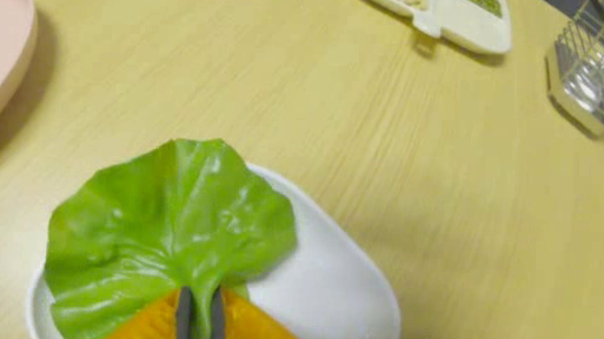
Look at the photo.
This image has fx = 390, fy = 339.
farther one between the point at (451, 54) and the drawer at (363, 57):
Drawer not found.
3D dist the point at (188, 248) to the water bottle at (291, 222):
No water bottle in view.
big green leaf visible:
Yes.
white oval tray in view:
Yes.
